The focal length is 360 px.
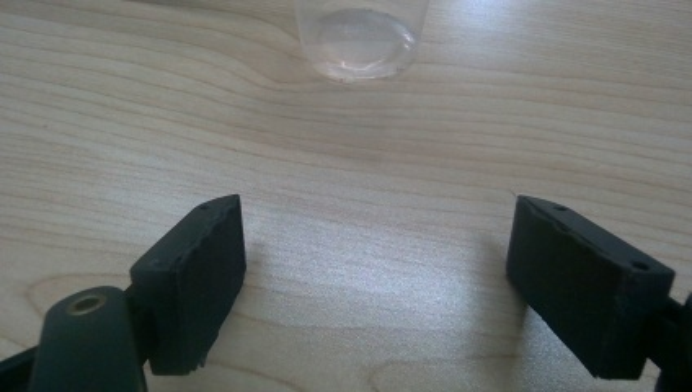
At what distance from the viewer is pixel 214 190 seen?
4.69 inches

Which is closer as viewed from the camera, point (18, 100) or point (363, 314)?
point (363, 314)

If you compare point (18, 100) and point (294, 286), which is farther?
point (18, 100)

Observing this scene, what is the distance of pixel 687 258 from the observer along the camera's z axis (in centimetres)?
10.7

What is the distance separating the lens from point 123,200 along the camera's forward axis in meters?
0.117

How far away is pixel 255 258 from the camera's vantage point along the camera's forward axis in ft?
0.353

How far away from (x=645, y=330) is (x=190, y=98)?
5.90 inches

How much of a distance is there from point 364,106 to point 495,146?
0.050 m

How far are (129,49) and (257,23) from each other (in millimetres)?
56

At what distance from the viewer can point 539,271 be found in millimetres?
80

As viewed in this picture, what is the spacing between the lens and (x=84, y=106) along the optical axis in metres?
0.136

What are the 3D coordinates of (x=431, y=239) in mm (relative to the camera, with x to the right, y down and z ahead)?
(27, 13, 110)

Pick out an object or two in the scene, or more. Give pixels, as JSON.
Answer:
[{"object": "clear cup", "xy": [359, 36]}]

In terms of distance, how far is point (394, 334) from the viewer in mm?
97

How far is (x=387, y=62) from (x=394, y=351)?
0.109m

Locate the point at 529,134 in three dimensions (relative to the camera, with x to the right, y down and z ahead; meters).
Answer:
(0.068, -0.023, 0.129)

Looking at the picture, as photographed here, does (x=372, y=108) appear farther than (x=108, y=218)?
Yes

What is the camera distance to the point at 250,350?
95 millimetres
